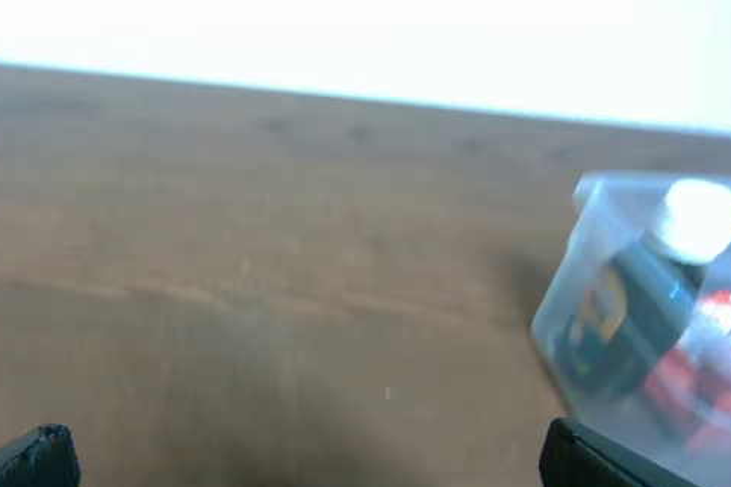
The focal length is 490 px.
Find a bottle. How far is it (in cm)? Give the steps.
Position in the image: (624, 327)
Edge pixels: (582, 389), (718, 185)
Size in the image = √((718 − 582)² + (389 − 185)²) = 245 px
Real size ≈ 11.1 cm
Distance = focal length × real size / size in the image = 490 × 11.1 / 245 = 22.2 cm
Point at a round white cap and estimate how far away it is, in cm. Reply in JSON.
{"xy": [703, 210], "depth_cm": 20.5}
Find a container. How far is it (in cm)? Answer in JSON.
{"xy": [684, 407], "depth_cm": 19.5}
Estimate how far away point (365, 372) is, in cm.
27.0
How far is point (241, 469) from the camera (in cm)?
22.2
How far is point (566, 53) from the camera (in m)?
0.53
